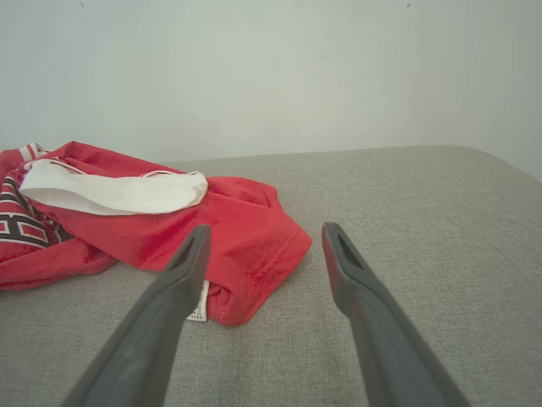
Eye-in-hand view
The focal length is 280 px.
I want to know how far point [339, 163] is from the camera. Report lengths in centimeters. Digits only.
39.4
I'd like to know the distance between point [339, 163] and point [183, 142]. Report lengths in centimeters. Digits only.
37.3
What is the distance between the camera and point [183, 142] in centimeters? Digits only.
62.2
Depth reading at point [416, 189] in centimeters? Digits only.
31.2
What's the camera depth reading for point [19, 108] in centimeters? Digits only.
58.7
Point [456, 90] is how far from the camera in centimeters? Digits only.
55.8
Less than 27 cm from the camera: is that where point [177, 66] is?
No
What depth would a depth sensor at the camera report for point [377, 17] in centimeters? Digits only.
50.6
